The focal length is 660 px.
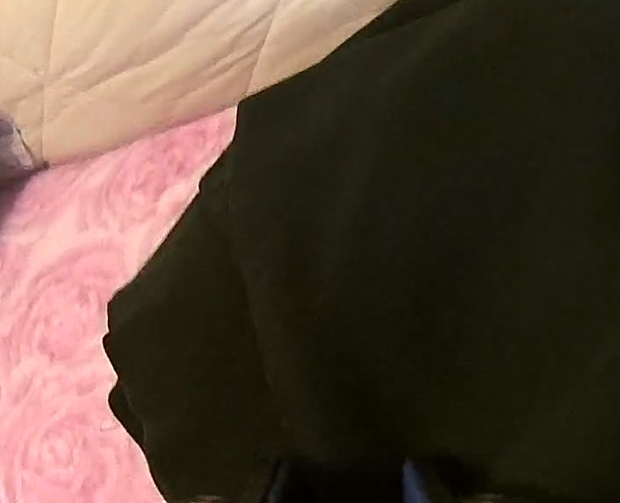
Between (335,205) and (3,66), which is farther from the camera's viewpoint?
(3,66)

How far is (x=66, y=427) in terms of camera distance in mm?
408

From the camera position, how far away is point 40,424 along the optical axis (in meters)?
0.420

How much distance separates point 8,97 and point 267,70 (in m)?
0.225

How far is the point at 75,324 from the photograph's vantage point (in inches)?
17.98

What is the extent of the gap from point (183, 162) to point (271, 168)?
0.292 m

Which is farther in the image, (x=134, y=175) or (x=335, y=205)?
(x=134, y=175)

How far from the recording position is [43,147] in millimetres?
525

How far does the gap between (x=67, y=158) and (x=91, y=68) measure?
10.5 cm

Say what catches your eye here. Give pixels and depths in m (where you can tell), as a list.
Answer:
- pink rose-patterned bedspread [49,317]: 0.473 m
- black garment [584,211]

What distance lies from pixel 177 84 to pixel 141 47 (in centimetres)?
3.8

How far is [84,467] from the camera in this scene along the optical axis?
0.383 meters

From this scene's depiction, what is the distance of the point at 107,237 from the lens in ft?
1.603

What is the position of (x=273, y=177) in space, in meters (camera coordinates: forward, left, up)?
(0.206, 0.012, 0.023)

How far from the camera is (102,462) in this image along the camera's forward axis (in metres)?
0.379

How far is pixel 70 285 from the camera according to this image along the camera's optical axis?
1.574ft

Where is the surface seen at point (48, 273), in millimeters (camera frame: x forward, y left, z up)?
(498, 209, -13)
